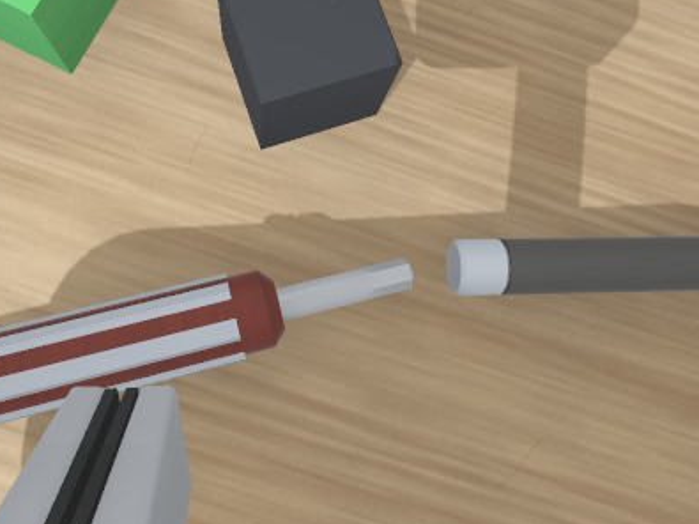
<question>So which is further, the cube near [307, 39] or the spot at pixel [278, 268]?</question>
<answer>spot at pixel [278, 268]</answer>
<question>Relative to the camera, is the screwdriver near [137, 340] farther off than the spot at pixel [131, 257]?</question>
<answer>no</answer>
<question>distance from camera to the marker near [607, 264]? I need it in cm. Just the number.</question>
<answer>15</answer>
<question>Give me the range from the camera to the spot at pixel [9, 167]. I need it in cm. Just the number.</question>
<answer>15</answer>
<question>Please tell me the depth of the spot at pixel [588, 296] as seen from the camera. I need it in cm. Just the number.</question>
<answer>17</answer>
